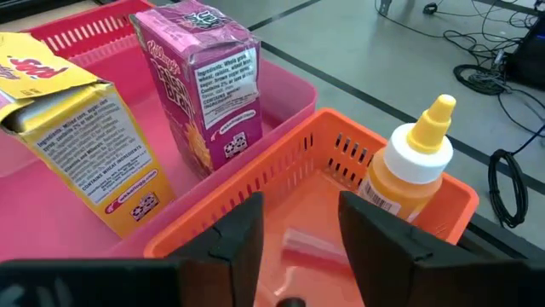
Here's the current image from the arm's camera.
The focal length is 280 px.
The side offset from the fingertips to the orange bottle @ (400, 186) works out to 5 centimetres to the right.
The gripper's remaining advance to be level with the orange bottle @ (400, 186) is 2 centimetres.
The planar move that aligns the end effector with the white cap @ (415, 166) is 5 centimetres to the right and 1 centimetre up.
